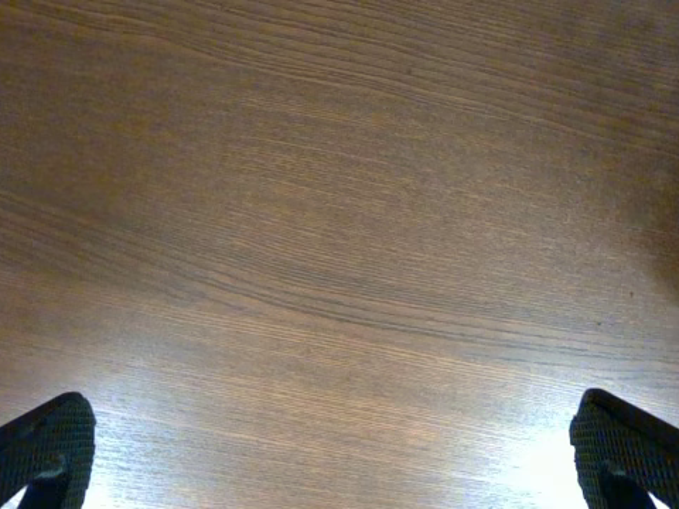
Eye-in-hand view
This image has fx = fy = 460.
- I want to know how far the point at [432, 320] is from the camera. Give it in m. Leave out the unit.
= 0.339
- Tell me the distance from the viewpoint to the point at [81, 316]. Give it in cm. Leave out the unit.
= 34.5
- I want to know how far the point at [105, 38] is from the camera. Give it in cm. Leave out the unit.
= 31.3
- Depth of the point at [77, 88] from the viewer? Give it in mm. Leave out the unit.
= 319
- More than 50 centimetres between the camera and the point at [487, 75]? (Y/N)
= N.
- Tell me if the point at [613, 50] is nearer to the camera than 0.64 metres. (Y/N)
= Y.
